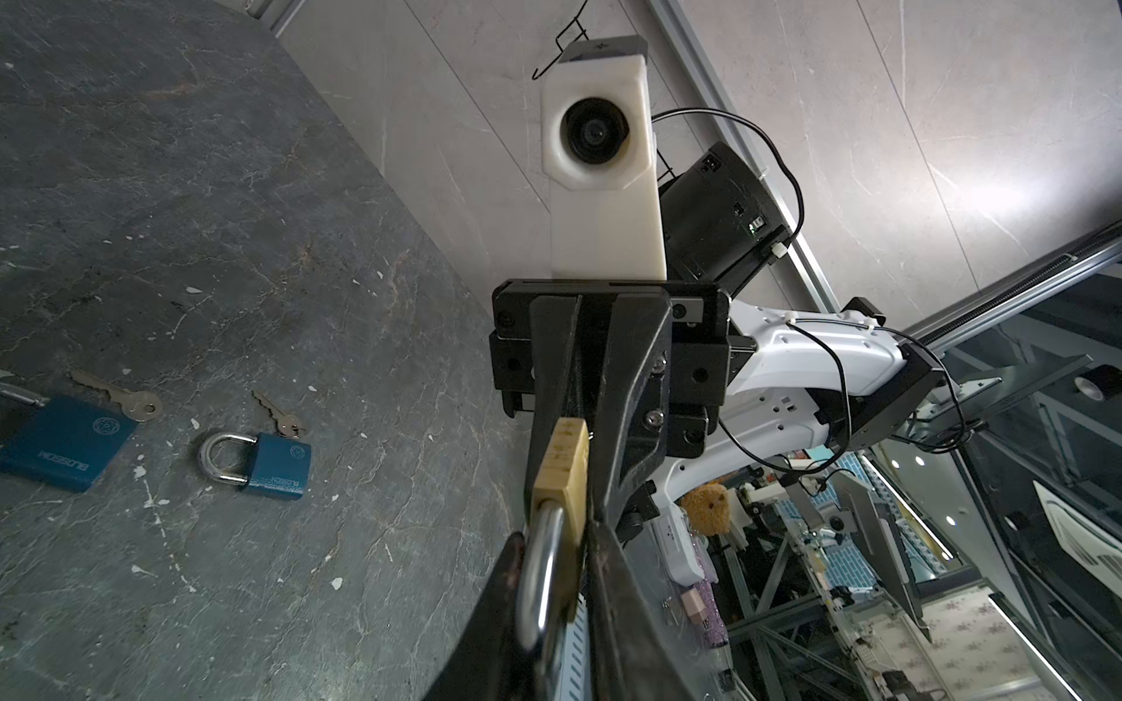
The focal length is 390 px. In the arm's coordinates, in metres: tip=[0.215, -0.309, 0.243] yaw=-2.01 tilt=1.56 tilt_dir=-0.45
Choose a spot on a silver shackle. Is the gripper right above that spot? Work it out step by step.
Silver shackle: at (540, 583)
Spot straight below the gripper: (557, 559)
Error right in the picture ≈ -0.018 m
Error up in the picture ≈ -0.018 m
Picture right, in the arm's axes = (cos(yaw), sin(yaw)) = (cos(-2.01), sin(-2.01)) = (-0.425, -0.905)
Picture up, in the arm's axes = (-sin(yaw), cos(yaw)) = (0.905, -0.425)
Move = error right · picture right + error up · picture up = -0.018 · (-0.425, -0.905) + (-0.018) · (0.905, -0.425) = (-0.009, 0.024) m
Target = tip + move = (0.215, -0.309) + (-0.009, 0.024) = (0.206, -0.285) m
Distance to move = √((-0.009)² + 0.024²) = 0.026 m
Lined up (within 0.02 m)? 0.026 ≥ 0.02, so no
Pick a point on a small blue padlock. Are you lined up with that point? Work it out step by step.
Small blue padlock: at (273, 465)
Spot straight below the gripper: (557, 559)
Error right in the picture ≈ -0.044 m
Error up in the picture ≈ 0.138 m
Picture right, in the arm's axes = (cos(yaw), sin(yaw)) = (cos(-2.01), sin(-2.01)) = (-0.425, -0.905)
Picture up, in the arm's axes = (-sin(yaw), cos(yaw)) = (0.905, -0.425)
Move = error right · picture right + error up · picture up = -0.044 · (-0.425, -0.905) + 0.138 · (0.905, -0.425) = (0.144, -0.019) m
Target = tip + move = (0.215, -0.309) + (0.144, -0.019) = (0.359, -0.328) m
Distance to move = √(0.144² + (-0.019)²) = 0.145 m
Lined up (within 0.02 m)? 0.145 ≥ 0.02, so no
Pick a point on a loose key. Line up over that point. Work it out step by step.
Loose key: at (280, 419)
Spot straight below the gripper: (557, 559)
Error right in the picture ≈ -0.059 m
Error up in the picture ≈ 0.177 m
Picture right, in the arm's axes = (cos(yaw), sin(yaw)) = (cos(-2.01), sin(-2.01)) = (-0.425, -0.905)
Picture up, in the arm's axes = (-sin(yaw), cos(yaw)) = (0.905, -0.425)
Move = error right · picture right + error up · picture up = -0.059 · (-0.425, -0.905) + 0.177 · (0.905, -0.425) = (0.185, -0.022) m
Target = tip + move = (0.215, -0.309) + (0.185, -0.022) = (0.400, -0.331) m
Distance to move = √(0.185² + (-0.022)²) = 0.186 m
Already lined up (within 0.02 m)? 0.186 ≥ 0.02, so no
